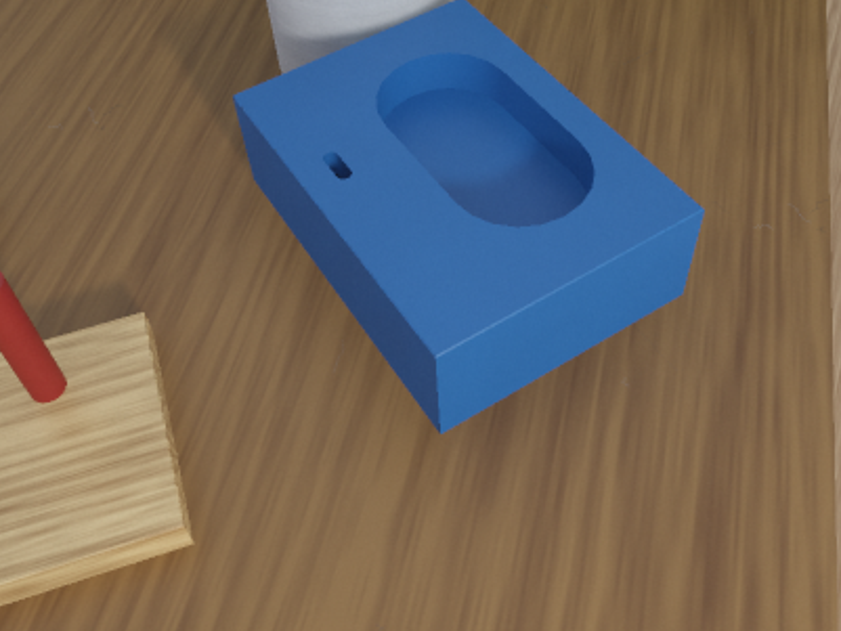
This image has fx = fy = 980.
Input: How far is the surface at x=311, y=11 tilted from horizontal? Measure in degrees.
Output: 90
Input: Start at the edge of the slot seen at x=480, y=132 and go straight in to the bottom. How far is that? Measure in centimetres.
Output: 1.7
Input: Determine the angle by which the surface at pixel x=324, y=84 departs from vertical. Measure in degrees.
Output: 90
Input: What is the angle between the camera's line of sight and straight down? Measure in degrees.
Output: 36
